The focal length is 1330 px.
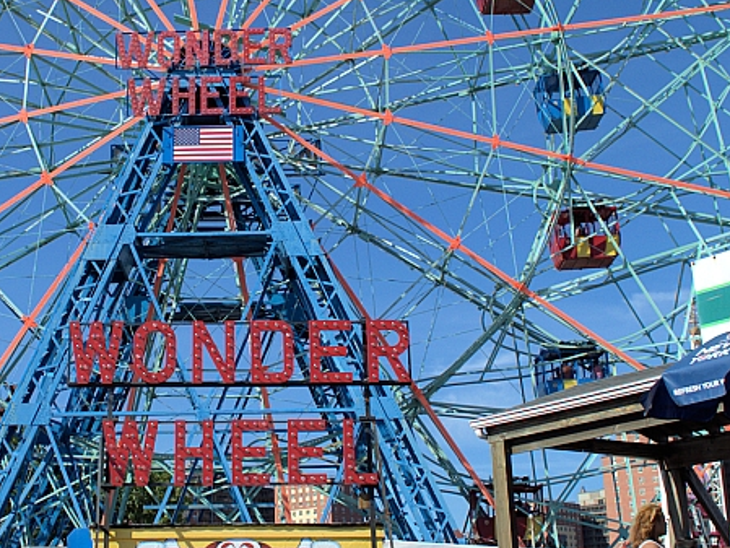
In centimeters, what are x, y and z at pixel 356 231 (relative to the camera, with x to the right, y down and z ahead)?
(-17, -84, 2618)

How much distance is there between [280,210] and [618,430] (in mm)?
13683

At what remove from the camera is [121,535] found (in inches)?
548

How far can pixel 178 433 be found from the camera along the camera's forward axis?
20371 millimetres

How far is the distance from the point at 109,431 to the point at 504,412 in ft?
32.1

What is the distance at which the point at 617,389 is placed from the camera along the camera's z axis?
33.1ft

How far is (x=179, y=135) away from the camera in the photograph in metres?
23.6

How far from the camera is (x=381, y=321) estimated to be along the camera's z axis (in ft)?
71.8

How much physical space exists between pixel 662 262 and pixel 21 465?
1262 centimetres

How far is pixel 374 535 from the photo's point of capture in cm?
1421

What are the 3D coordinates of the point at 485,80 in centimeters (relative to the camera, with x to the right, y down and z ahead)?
(228, -370, 2548)

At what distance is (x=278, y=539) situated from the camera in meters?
14.1

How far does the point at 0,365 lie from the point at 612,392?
1553 cm

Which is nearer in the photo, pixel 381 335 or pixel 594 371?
pixel 381 335

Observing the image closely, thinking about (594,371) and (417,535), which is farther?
(594,371)

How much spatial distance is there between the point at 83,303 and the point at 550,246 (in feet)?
28.4

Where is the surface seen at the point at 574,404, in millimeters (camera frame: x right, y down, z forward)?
(1591, 988, 10445)

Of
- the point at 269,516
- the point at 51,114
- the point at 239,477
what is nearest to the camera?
the point at 239,477

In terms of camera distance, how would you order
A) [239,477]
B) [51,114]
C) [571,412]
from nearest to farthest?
[571,412] → [239,477] → [51,114]

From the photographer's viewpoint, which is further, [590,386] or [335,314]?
[335,314]

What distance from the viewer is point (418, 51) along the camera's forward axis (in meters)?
23.8

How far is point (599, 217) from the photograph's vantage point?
2518cm

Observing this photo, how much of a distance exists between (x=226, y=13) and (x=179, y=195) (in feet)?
12.0
